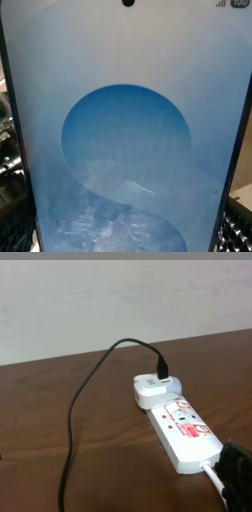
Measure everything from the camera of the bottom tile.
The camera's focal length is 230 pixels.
the socket at 184,432 less than 20 in from the end effector fingertips
Return a boolean.

True

